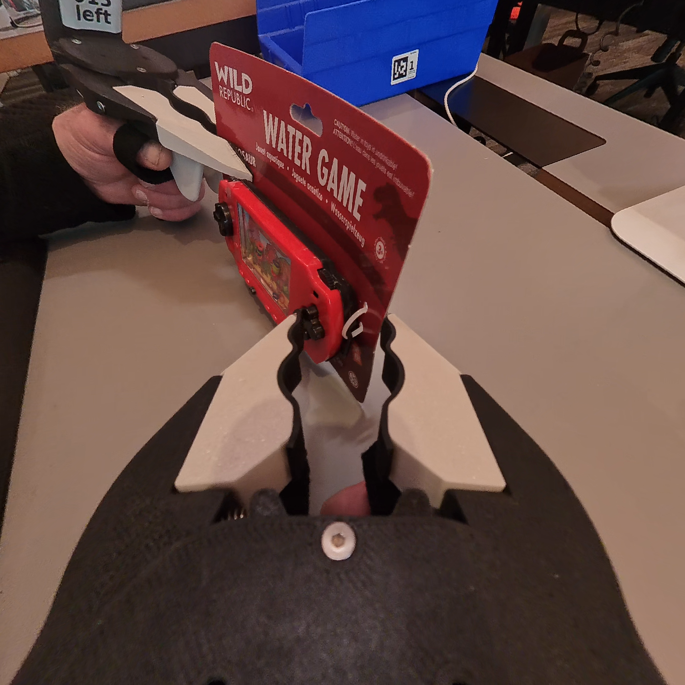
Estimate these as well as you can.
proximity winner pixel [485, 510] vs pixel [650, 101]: pixel [485, 510]
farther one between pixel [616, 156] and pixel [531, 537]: pixel [616, 156]
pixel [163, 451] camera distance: 6.8 cm
